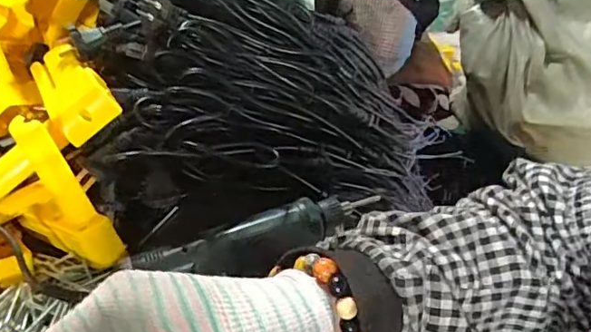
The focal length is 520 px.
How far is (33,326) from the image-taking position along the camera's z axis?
1.357 feet

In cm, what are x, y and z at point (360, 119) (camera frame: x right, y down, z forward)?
(6.9, -5.0, 55.8)

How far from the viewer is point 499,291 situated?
0.983 ft

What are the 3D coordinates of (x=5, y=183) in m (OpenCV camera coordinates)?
(-0.239, 0.015, 0.427)

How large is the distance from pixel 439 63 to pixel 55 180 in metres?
1.291

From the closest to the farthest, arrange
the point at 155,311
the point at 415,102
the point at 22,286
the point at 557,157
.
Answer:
the point at 155,311 < the point at 22,286 < the point at 415,102 < the point at 557,157

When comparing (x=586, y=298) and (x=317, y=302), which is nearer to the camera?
(x=317, y=302)

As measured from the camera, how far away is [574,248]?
31.6cm

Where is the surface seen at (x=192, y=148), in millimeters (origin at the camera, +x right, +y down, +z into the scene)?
(-90, -15, 453)

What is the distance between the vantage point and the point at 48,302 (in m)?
0.432

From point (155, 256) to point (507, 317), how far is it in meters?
0.278

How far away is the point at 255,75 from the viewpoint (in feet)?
1.686

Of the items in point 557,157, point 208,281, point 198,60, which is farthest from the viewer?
point 557,157

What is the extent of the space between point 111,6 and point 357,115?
26.9cm

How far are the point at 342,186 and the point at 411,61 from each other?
101.7cm

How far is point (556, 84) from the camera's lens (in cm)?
144.3

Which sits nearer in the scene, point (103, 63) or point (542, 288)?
point (542, 288)

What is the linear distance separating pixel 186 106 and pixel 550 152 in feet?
4.788

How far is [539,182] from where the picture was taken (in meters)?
0.337

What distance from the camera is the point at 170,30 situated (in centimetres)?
49.6

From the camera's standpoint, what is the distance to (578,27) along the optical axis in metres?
1.409

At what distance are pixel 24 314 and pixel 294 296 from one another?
295mm
